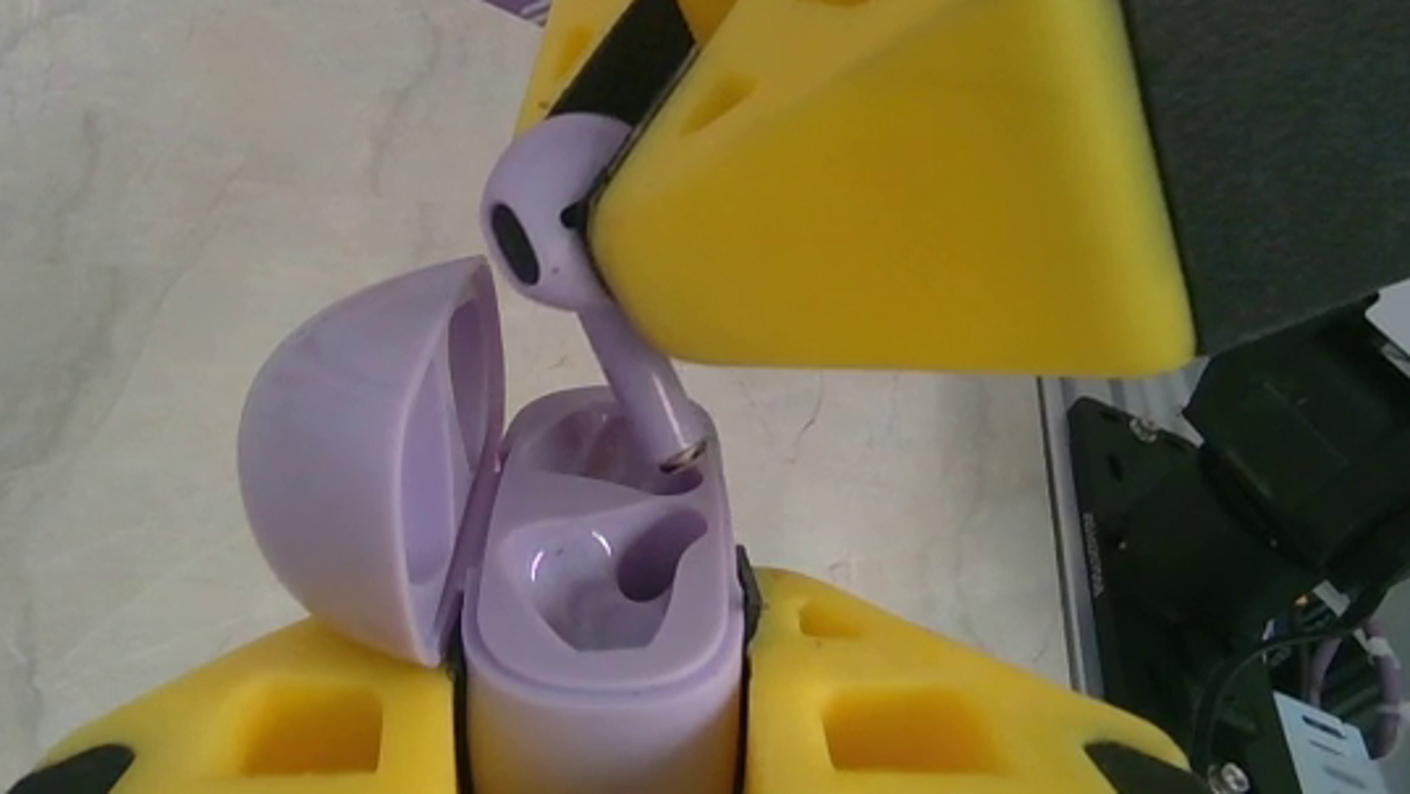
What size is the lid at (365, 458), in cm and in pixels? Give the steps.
True span ≈ 2.8 cm
Endpoints: (338, 630), (394, 278)
Span in pixels = √((394 - 338)² + (630 - 278)²) = 356 px
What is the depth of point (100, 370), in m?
0.354
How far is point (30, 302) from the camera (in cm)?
36.5
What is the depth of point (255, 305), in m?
0.398
